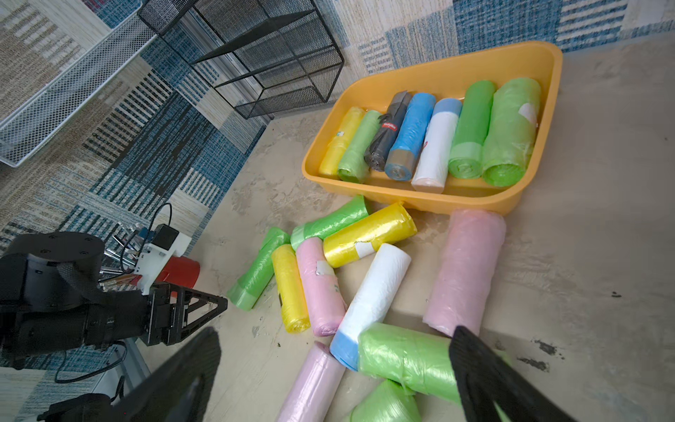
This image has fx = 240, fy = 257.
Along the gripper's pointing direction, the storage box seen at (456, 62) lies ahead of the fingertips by 37.6 centimeters.
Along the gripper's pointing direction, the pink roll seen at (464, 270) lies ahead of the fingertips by 13.7 centimeters.
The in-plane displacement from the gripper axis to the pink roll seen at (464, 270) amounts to 13.8 centimeters to the right and 7.8 centimeters down.
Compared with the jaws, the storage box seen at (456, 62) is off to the right.
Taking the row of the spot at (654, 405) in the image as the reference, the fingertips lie above it.
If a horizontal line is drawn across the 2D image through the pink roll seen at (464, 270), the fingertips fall below it.
